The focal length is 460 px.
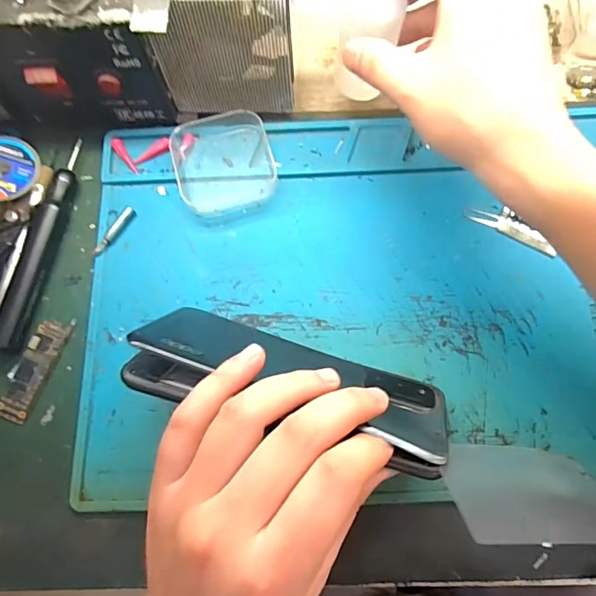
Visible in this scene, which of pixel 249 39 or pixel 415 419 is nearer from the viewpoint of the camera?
pixel 415 419

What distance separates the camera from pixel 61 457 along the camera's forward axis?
269mm

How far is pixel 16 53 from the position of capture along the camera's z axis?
0.912 feet

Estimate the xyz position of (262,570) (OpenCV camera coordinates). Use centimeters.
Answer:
(-1.2, 9.2, 15.0)

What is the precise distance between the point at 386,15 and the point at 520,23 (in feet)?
0.249

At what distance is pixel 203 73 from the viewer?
30.4 cm

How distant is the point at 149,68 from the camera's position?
0.290 metres

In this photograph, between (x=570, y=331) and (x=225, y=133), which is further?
(x=225, y=133)

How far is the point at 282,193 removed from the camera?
0.314 m

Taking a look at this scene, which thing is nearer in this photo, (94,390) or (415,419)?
(415,419)

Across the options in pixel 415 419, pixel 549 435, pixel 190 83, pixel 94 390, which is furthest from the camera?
pixel 190 83

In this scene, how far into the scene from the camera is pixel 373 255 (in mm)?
296

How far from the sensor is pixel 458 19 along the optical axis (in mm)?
218

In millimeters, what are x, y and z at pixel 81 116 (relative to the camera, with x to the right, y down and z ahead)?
(-143, -119, 323)

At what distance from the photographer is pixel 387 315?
28.2 centimetres

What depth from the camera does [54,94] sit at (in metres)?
0.300

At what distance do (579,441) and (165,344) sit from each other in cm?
23.2

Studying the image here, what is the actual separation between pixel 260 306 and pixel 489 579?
202 mm

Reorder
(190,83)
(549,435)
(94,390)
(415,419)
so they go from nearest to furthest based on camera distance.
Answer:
(415,419), (549,435), (94,390), (190,83)

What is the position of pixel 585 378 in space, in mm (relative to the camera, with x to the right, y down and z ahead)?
(170, 48, 260)

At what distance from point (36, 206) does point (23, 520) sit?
193mm

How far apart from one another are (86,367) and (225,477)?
0.153 m
